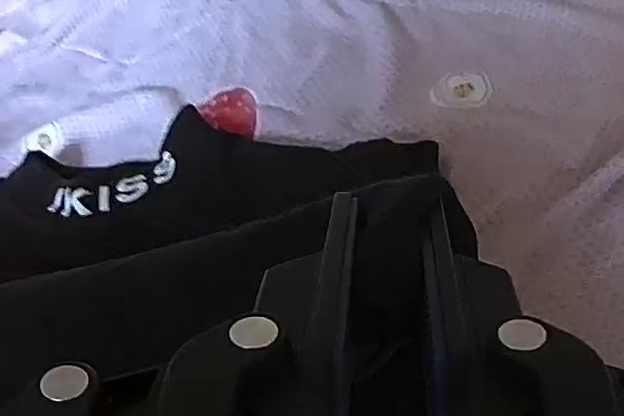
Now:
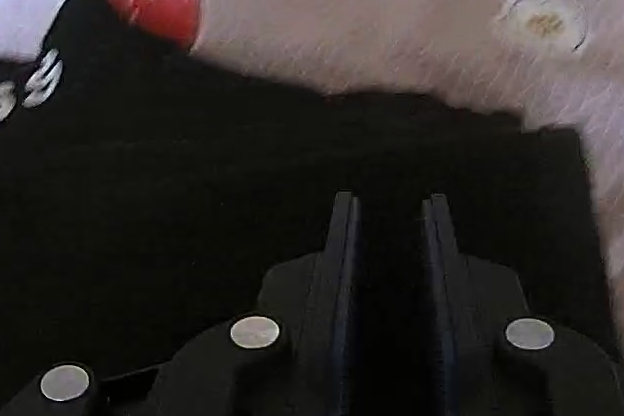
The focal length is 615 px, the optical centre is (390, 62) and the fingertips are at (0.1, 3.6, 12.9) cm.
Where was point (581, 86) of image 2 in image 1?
[481, 123]
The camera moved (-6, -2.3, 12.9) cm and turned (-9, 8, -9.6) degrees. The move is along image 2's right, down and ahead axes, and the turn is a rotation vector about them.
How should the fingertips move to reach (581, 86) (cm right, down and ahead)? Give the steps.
In image 1: (481, 123)
Lens distortion: small
Without the rotation = (481, 123) rotated by (9, -8, 9.6) degrees = (391, 33)
Parallax in x = 391 - 581 = -190 px
Pixels from centre = 391 - 390 = 1 px
Depth = (focal length × move right - pixels from centre × move ahead) / parallax = (615 × (-6) - 1 × 12.9) / (-190) = (-3690 - 12.9) / (-190) = -3702.9 / (-190) = 19.5 cm
Right of the camera ≈ 6.3 cm
Down from the camera ≈ 0.8 cm
Offset = (right, down, depth) - fingertips = (6.3, 0.8, 19.5) - (0.1, 3.6, 12.9) = (6.2, -2.8, 6.6) cm
Is that point where the fingertips would close? no
